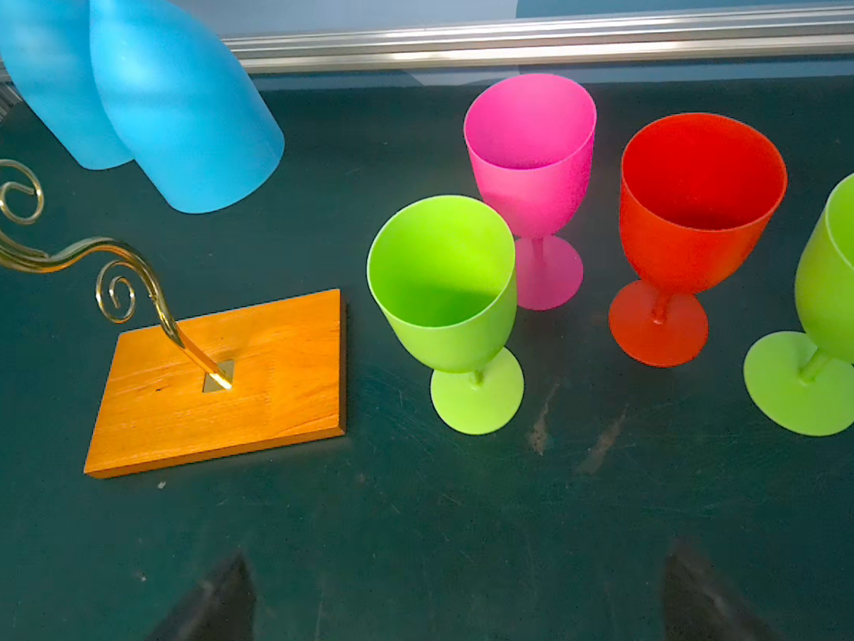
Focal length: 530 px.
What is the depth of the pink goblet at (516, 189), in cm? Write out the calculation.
Physical size ~ 6.9 cm
Edges: (478, 186), (584, 195)
Size in pixels = sqrt((584 - 478)**2 + (195 - 186)**2) = 106 px
Distance = focal length * physical size / size in pixels = 530 * 6.9 / 106 = 34.5 cm
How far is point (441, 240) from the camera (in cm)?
32.8
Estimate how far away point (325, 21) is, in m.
0.610
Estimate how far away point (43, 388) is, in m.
0.496
